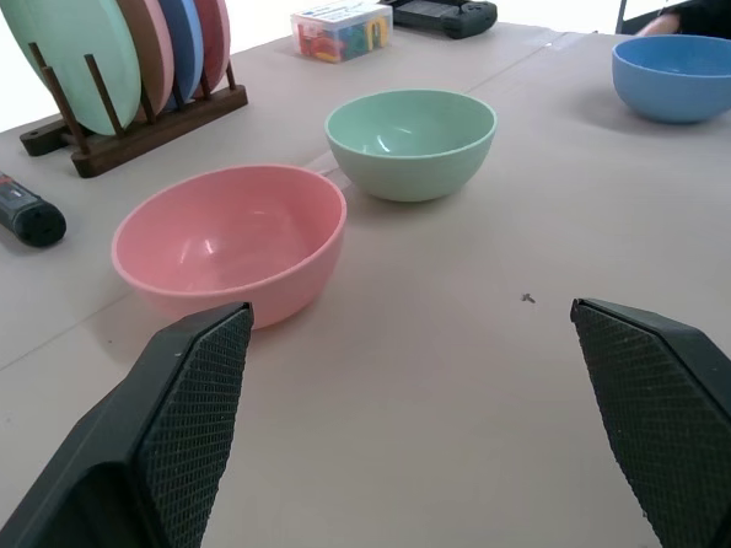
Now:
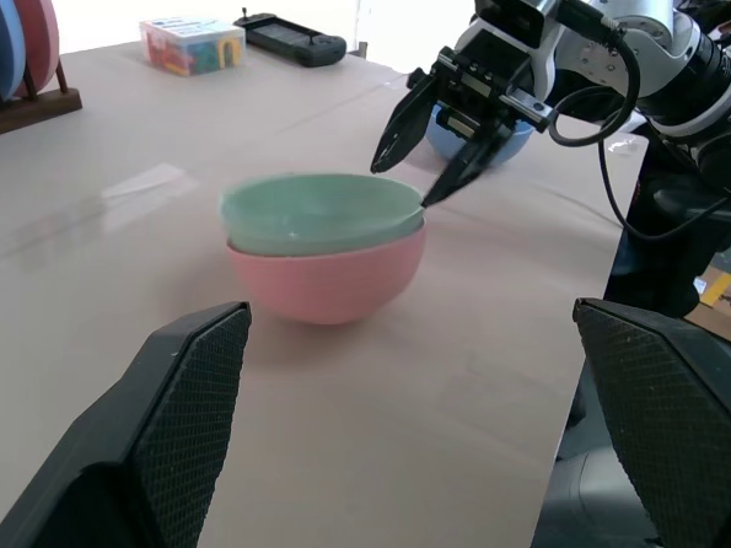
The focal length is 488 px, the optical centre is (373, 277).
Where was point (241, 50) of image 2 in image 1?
[388, 30]
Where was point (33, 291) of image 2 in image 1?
[236, 281]
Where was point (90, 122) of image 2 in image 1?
[254, 116]
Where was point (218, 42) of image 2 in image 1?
[366, 23]
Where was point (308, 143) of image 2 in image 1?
hidden
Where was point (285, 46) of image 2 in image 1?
[432, 19]
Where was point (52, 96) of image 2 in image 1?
[223, 94]
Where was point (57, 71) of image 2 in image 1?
[227, 70]
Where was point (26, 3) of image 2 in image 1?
[203, 4]
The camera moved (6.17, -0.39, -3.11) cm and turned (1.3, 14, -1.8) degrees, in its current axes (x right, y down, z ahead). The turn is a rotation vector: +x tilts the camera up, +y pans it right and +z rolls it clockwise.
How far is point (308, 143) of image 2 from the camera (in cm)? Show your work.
Same point in image 1: hidden, so can't triangulate
Depth ≈ 54.7 cm
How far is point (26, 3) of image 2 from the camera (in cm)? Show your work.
Same point in image 1: (203, 4)
Lens distortion: too large to triangulate
Depth ≈ 45.9 cm
